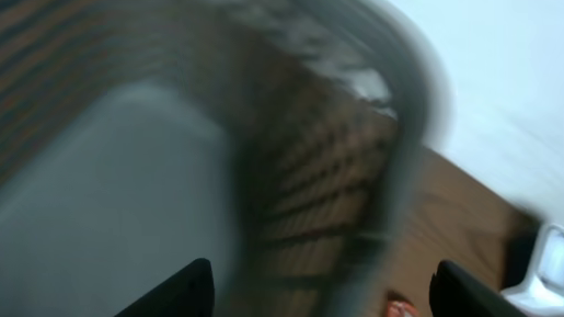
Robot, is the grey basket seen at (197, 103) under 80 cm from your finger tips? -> yes
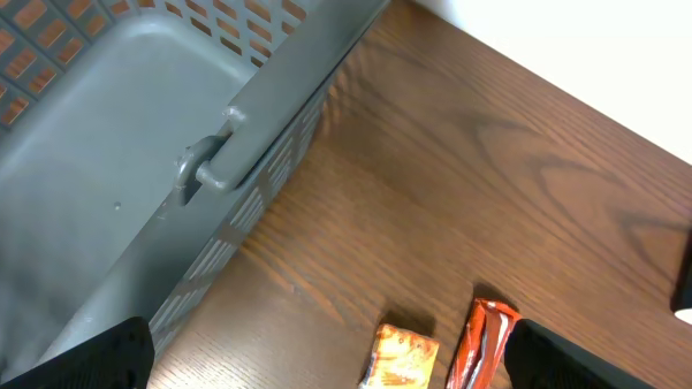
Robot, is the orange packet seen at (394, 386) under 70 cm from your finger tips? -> yes
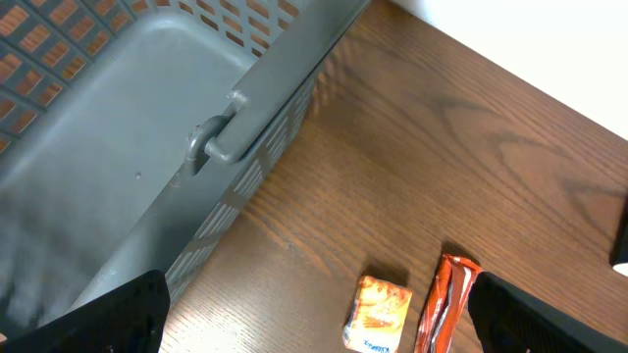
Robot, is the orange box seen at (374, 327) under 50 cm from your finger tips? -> yes
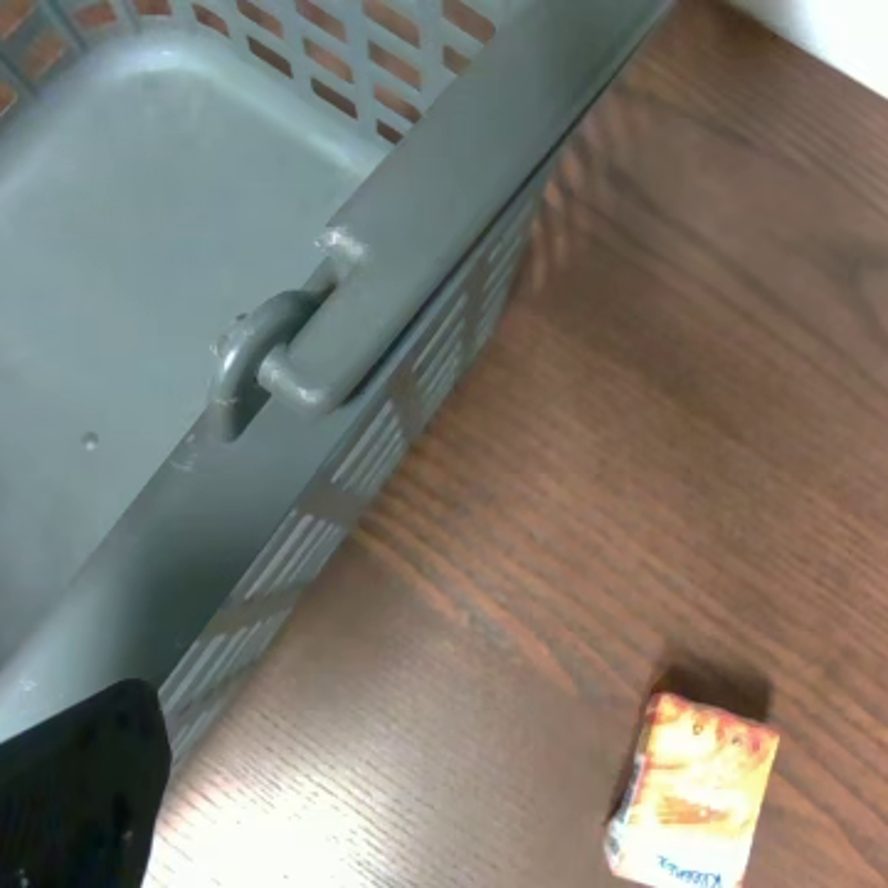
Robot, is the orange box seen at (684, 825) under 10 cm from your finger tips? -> no
